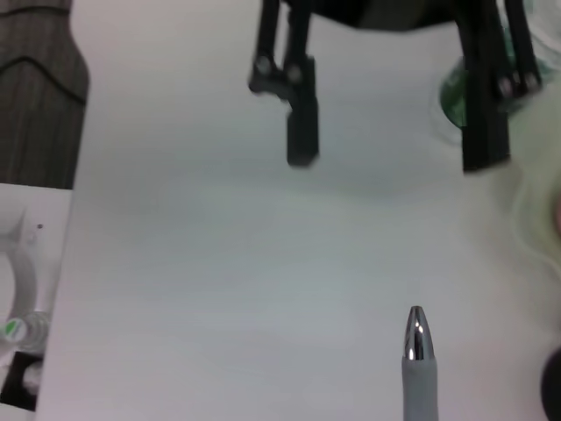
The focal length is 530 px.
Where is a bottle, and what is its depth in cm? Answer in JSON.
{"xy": [26, 331], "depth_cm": 70.4}
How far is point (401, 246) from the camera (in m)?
0.418
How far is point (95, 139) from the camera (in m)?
0.422
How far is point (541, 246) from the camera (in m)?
0.425
